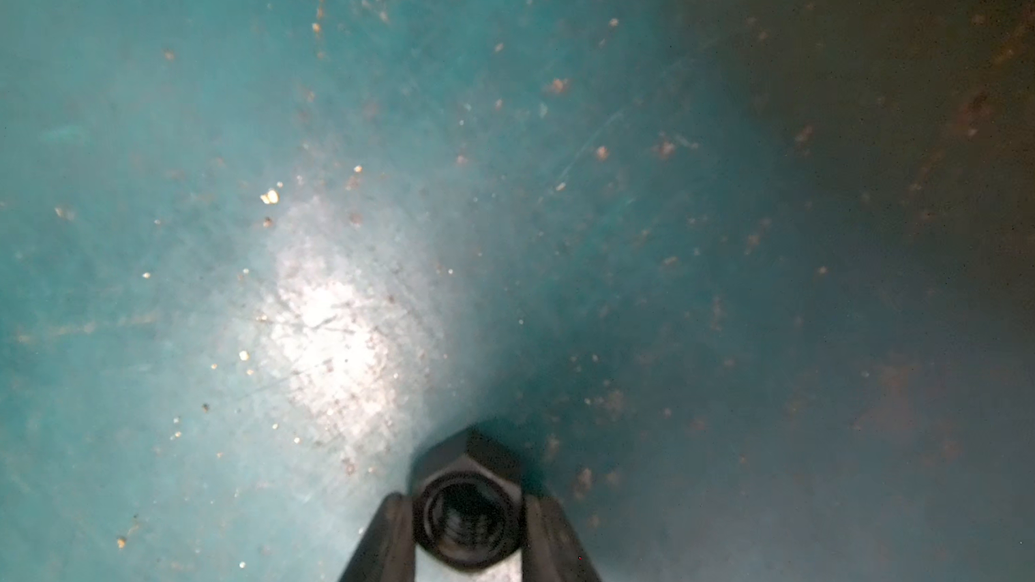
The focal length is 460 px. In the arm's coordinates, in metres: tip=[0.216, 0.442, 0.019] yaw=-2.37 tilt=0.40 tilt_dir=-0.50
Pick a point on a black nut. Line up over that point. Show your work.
Black nut: pixel (466, 531)
Going straight down, the gripper lands at: (459, 525)
Offset right in the image ≈ 0.002 m
Offset up in the image ≈ 0.002 m
Image right, in the arm's axes = (cos(yaw), sin(yaw)) = (cos(-2.37), sin(-2.37)) = (-0.717, -0.697)
Image up, in the arm's axes = (-sin(yaw), cos(yaw)) = (0.697, -0.717)
Move = offset right * image right + offset up * image up = 0.002 * (-0.717, -0.697) + 0.002 * (0.697, -0.717) = (0.000, -0.003) m
New position = tip + move = (0.216, 0.442) + (0.000, -0.003) = (0.216, 0.439) m
Length of the move = sqrt(0.000^2 + (-0.003)^2) = 0.003 m
Lined up before moving (within 0.02 m)? 0.003 < 0.02, so yes
